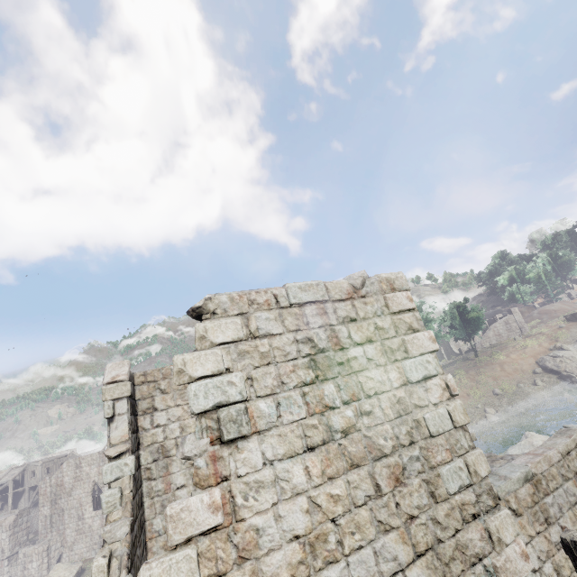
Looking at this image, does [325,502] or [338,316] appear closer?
[325,502]

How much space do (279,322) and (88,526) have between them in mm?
41407

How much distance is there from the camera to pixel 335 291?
5211mm

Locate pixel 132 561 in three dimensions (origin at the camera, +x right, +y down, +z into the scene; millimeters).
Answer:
(-2715, 4734, 5008)

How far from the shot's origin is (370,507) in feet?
12.9

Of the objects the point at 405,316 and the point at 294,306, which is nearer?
the point at 294,306

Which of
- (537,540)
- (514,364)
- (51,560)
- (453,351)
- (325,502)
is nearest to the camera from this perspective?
(325,502)

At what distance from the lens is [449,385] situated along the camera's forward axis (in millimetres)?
5172

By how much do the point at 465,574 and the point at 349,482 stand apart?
208cm

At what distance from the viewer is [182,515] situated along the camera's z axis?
3.19m

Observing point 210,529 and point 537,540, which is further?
point 537,540

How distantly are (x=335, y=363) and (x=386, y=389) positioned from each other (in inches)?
38.5

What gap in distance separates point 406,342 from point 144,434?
7342 millimetres

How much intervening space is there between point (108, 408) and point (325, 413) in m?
5.15

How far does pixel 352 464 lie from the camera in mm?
4086

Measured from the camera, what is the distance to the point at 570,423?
1086 inches

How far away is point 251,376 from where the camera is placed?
13.4 feet

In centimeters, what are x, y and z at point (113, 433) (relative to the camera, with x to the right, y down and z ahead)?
(-390, 322, 642)

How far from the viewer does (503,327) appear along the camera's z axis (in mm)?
53844

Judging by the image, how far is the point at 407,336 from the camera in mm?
5301

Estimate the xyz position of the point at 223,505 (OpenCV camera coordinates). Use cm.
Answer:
(-77, 255, 339)

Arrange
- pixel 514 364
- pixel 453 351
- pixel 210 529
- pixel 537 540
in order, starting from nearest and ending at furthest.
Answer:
pixel 210 529 < pixel 537 540 < pixel 514 364 < pixel 453 351

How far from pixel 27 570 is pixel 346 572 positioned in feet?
139
